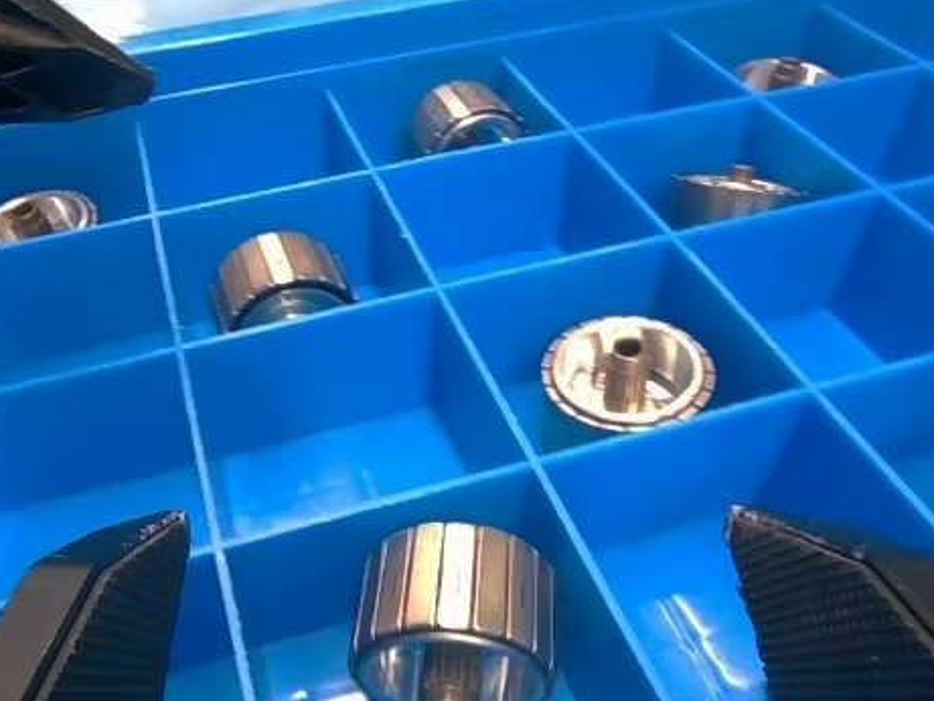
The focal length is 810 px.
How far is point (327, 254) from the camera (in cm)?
19.0
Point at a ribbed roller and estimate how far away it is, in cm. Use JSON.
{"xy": [452, 618], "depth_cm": 12.4}
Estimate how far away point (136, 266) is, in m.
0.196
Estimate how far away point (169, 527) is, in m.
0.097
